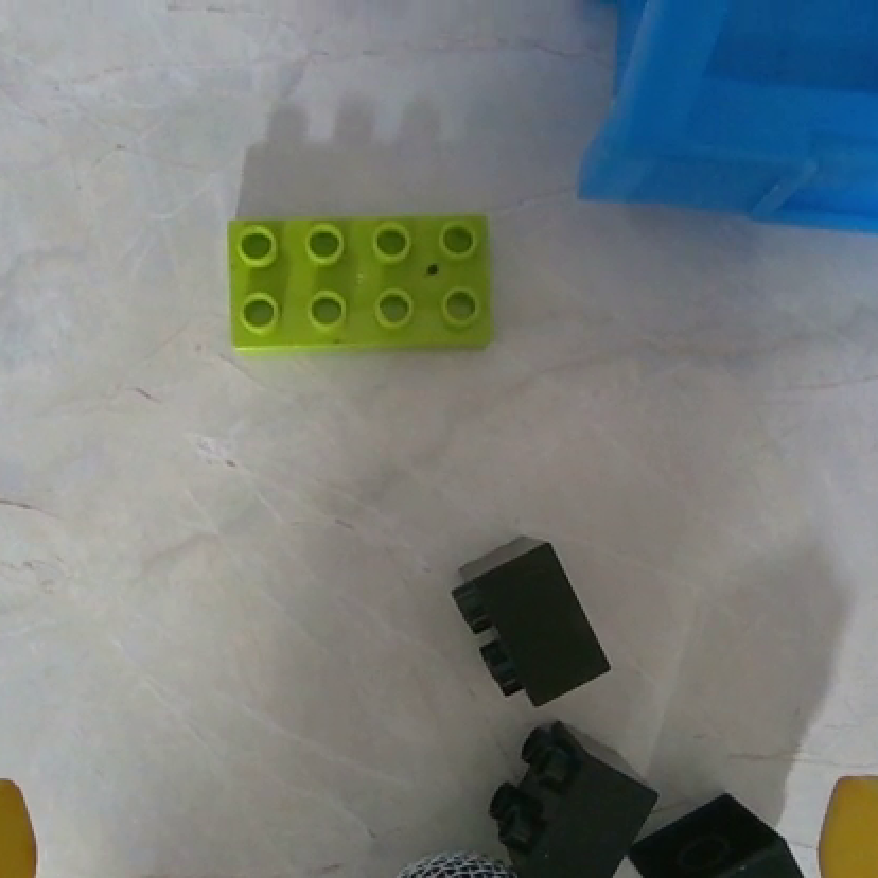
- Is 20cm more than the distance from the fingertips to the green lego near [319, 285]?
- Yep
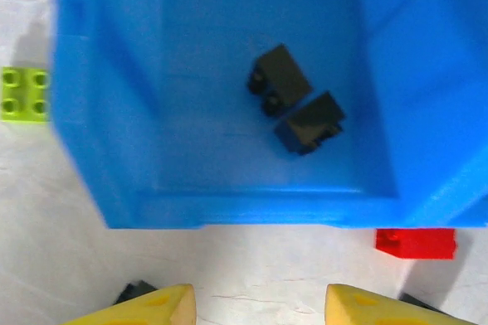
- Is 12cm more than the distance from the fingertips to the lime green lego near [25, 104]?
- Nope
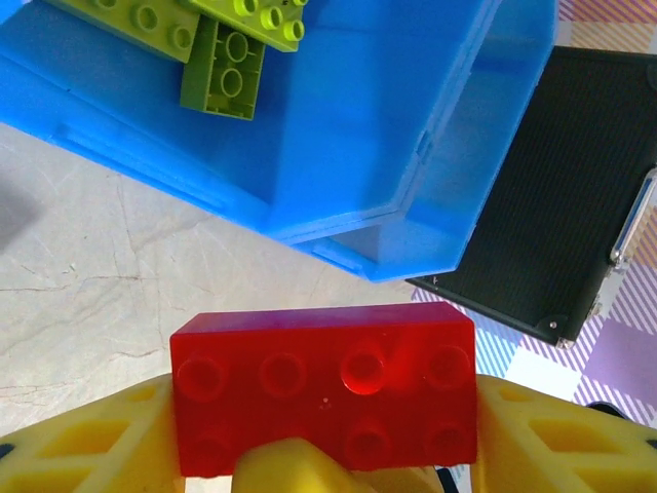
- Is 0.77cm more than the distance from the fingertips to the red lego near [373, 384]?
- Nope
